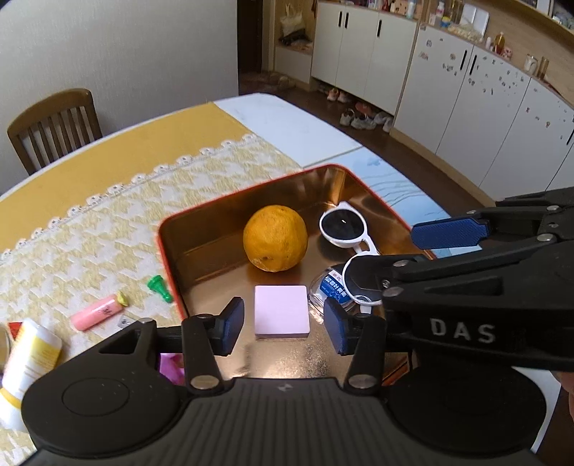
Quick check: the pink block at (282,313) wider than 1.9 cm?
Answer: yep
